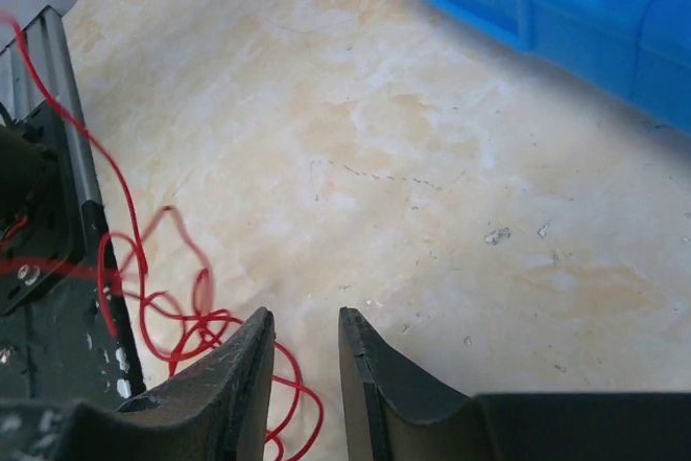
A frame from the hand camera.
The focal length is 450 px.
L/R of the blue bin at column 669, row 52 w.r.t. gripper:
right
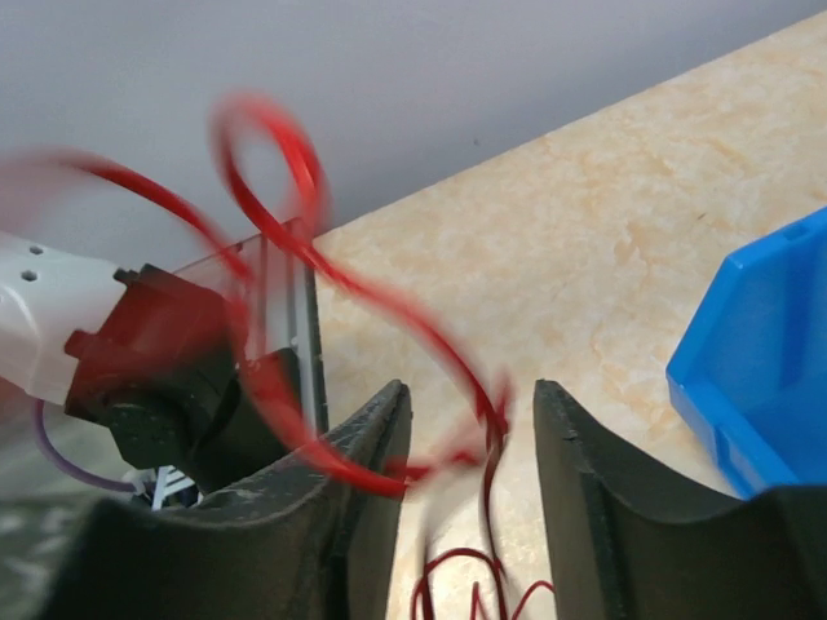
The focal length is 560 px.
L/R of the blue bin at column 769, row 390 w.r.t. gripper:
right
